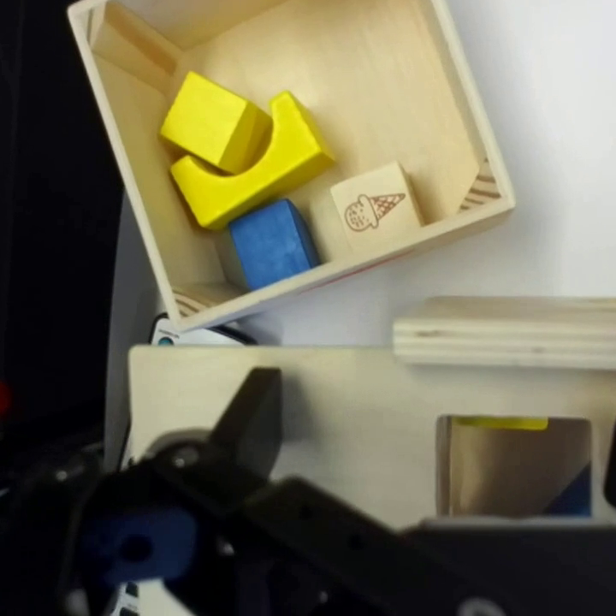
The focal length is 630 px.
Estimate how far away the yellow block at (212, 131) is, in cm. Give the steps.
Real size ~ 2.9 cm
Edges: (200, 157), (233, 93)
Size in the image = sqrt((233 - 200)**2 + (157 - 93)**2) = 72 px
Depth = focal length * real size / size in the image = 630 * 2.9 / 72 = 25.4 cm
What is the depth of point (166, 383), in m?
0.162
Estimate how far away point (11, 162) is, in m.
1.225
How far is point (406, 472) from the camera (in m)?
0.146
